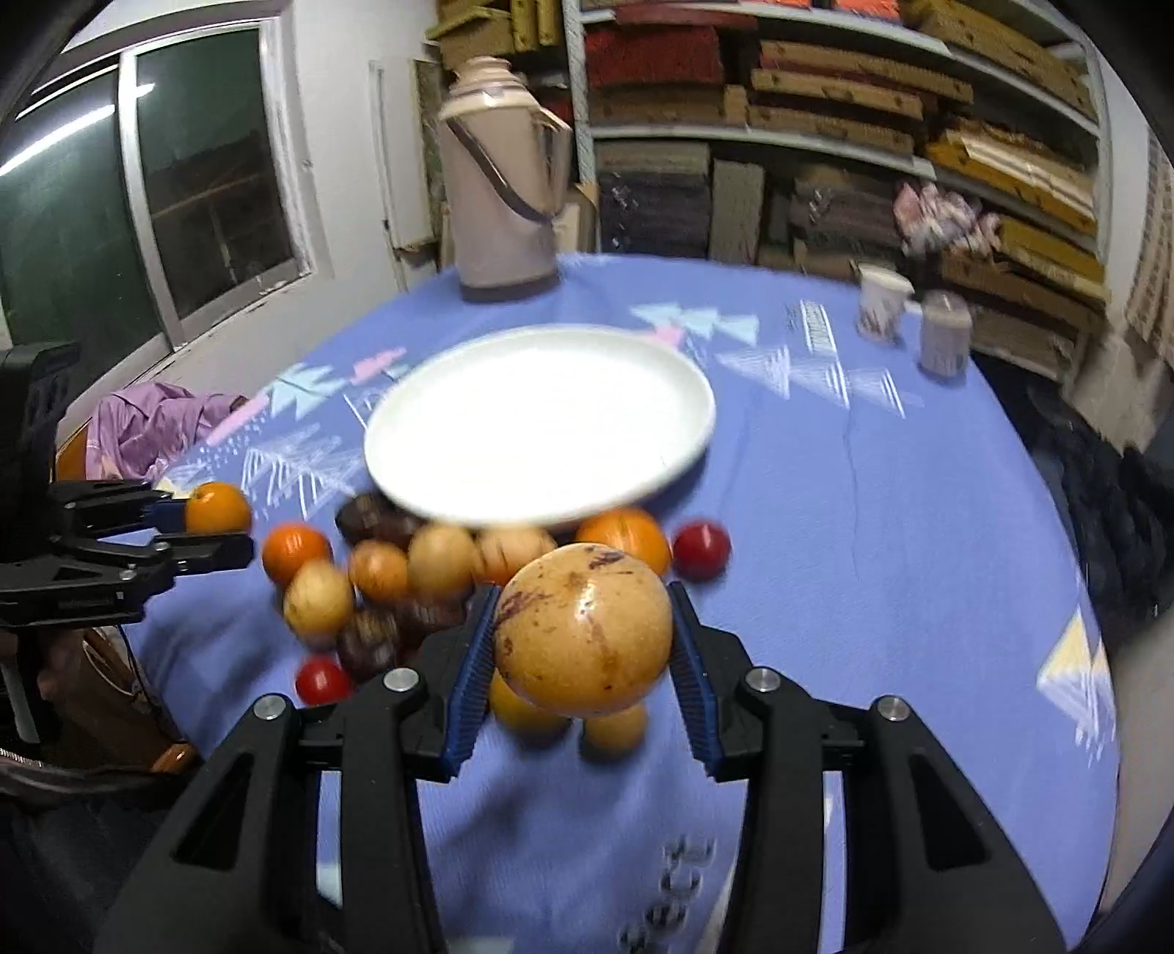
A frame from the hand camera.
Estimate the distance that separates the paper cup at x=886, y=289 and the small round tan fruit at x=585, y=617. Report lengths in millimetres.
Roughly 551 mm
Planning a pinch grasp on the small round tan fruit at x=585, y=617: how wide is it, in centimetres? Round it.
Roughly 4 cm
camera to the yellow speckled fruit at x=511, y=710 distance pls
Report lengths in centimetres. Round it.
Roughly 16 cm
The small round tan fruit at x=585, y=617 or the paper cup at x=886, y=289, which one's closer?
The small round tan fruit
